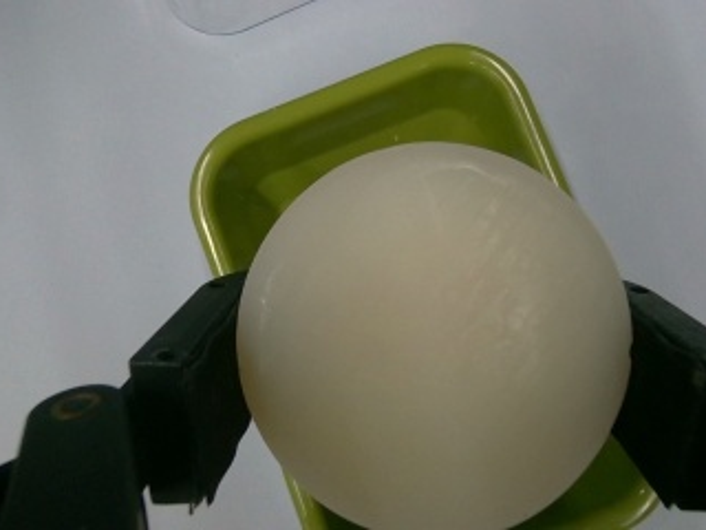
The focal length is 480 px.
how far behind the cream-white rounded soap at 435,332, depth-wise, is the point at 612,493 (centimeters)? Number only.
Answer: 4.5
Let me know the depth of the green soap dish at 347,122. I need it in centimeters. Number only.
Answer: 13.2
The point at 332,473 is less than 20 centimetres from camera, true?
Answer: Yes.
